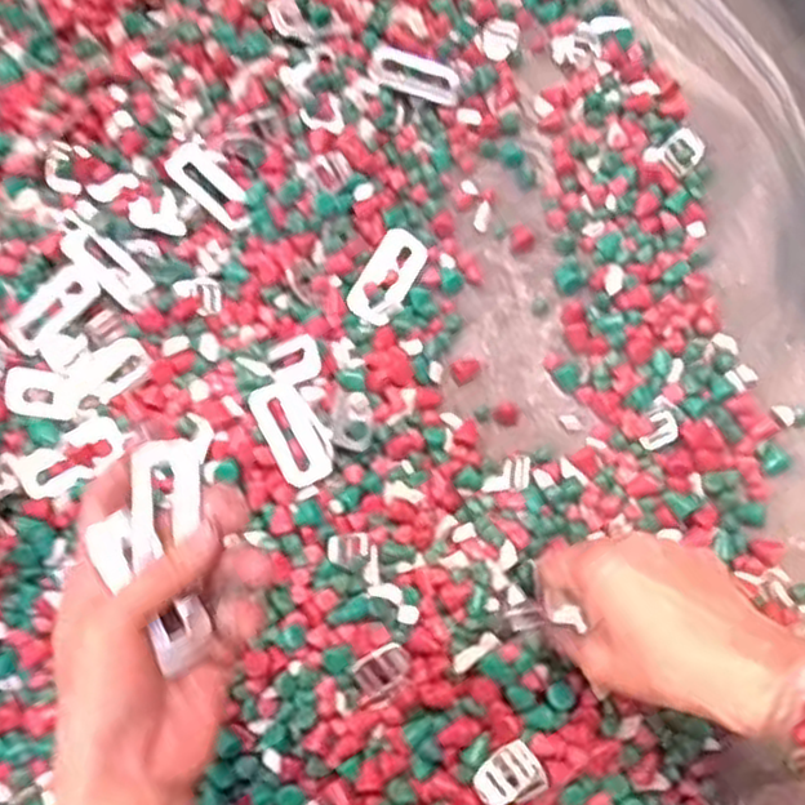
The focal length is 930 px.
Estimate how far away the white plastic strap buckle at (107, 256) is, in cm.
55.2
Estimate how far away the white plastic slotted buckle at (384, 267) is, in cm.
55.8
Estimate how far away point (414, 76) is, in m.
0.579
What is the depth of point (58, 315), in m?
0.533
